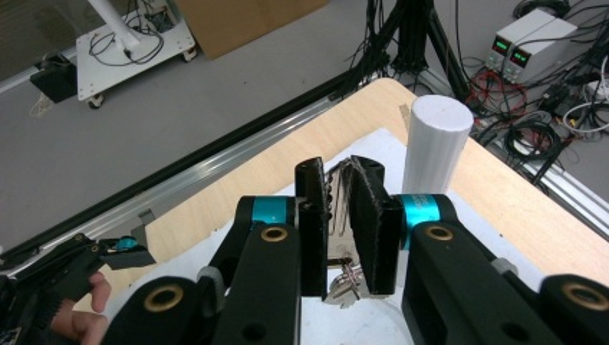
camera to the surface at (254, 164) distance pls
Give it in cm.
It's about 46.6 cm away.
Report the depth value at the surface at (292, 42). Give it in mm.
About 1634 mm from the camera.
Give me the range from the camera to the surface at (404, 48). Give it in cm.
The surface at (404, 48) sits about 124.8 cm away.
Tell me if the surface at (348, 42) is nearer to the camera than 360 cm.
yes
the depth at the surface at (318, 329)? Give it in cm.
The surface at (318, 329) sits about 31.4 cm away.
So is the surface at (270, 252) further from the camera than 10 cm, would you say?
no
